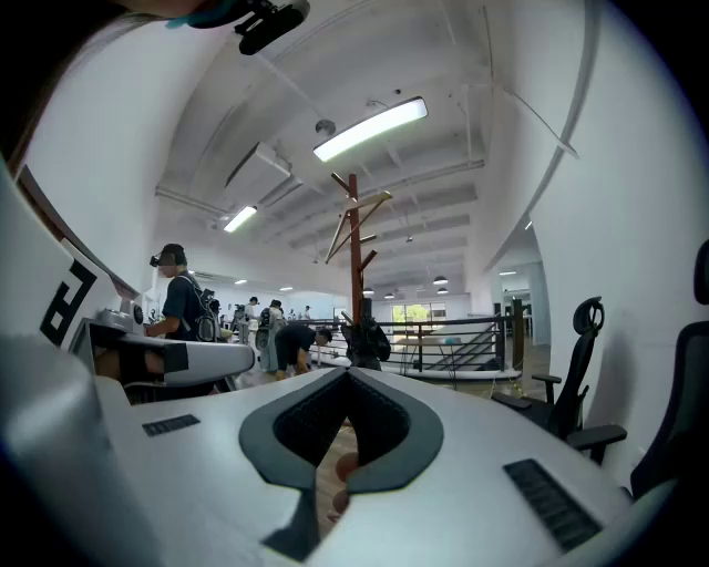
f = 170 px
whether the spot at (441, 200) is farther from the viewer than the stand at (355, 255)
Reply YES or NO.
YES.
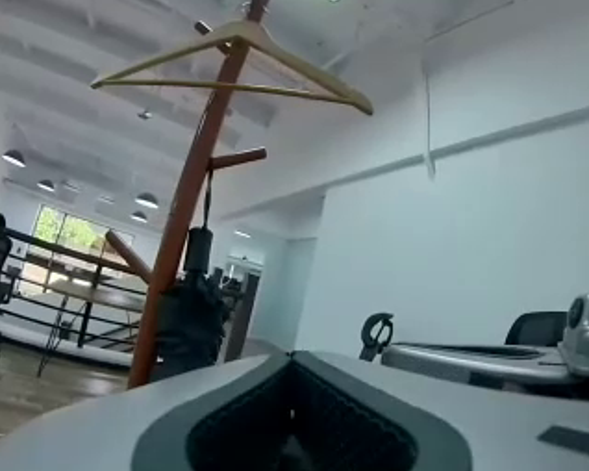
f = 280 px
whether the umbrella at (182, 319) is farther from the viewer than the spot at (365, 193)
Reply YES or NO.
NO.
